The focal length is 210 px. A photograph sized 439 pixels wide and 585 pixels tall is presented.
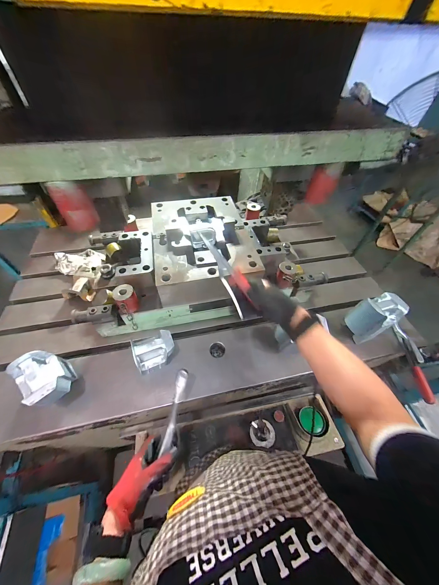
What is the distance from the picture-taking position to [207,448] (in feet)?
1.83

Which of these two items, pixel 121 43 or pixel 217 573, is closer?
pixel 217 573

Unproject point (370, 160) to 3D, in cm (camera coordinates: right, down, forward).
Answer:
(26.5, -23.1, 37.6)

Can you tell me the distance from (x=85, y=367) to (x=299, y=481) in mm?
548

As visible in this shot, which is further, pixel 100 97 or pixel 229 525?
pixel 100 97

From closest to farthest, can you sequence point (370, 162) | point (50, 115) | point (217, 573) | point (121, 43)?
point (217, 573), point (121, 43), point (50, 115), point (370, 162)

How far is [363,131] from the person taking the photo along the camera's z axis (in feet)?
1.08

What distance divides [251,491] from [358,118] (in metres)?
0.59

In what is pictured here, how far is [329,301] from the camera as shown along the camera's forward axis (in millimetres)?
738

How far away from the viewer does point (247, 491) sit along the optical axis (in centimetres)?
23.3

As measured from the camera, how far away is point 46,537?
81.6 cm

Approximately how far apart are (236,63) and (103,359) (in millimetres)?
680

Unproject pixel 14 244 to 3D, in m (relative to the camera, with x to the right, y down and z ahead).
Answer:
(-1.061, -0.249, 1.106)

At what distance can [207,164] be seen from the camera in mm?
316

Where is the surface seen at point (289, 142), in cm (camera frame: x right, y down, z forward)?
(10.4, -22.3, 31.8)

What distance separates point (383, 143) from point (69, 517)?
157.0 centimetres

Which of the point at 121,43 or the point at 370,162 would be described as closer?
the point at 121,43

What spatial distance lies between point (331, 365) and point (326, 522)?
21.5 cm

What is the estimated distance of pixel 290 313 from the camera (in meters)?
0.40

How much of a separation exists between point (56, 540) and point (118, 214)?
1265 millimetres

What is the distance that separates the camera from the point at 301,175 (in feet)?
1.60

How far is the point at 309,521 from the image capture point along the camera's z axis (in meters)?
0.19

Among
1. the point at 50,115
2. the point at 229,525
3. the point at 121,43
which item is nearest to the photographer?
the point at 229,525
